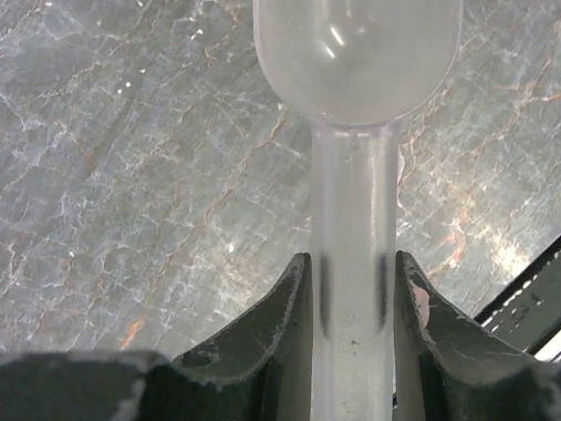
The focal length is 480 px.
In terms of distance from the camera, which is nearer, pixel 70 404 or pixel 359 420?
pixel 70 404

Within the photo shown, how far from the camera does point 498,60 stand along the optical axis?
333mm

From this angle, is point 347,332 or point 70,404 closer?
point 70,404

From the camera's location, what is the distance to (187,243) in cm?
35.0

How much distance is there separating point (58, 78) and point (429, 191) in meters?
0.268

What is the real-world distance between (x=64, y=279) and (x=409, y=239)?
241 mm

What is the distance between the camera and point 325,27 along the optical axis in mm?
132

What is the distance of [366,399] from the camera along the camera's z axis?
138mm

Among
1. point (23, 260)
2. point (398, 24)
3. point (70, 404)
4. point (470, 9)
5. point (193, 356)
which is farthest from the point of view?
point (23, 260)

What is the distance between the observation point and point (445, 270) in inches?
13.47

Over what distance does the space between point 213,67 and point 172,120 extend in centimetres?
4.6

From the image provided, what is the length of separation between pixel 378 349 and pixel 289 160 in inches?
8.73

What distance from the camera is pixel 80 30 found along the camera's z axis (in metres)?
0.346

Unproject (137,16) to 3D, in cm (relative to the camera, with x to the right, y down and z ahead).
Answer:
(-9.5, -13.3, 34.4)

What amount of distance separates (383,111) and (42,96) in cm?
29.1

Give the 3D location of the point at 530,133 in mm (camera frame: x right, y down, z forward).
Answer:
(189, -58, 334)

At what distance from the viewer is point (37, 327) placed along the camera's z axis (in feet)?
1.171

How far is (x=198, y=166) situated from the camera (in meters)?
0.347

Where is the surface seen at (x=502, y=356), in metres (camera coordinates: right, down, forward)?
(0.034, 0.022, 0.069)

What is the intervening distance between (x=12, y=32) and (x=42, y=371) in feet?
1.221

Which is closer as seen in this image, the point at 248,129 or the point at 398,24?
the point at 398,24

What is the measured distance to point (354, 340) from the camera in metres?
0.136

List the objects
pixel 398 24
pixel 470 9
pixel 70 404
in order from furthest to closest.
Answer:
pixel 470 9
pixel 398 24
pixel 70 404
